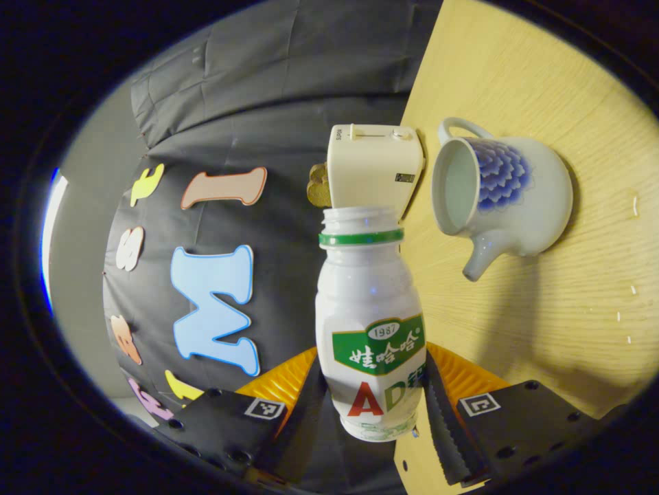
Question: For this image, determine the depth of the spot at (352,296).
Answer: 8.8 centimeters

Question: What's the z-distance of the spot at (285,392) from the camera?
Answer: 8.2 centimeters

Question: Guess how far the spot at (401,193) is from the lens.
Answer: 38.1 centimeters

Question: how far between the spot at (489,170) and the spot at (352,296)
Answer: 8.5 centimeters

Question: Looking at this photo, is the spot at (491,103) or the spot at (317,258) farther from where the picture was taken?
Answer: the spot at (317,258)

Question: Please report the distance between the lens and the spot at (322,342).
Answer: 9.7 centimeters

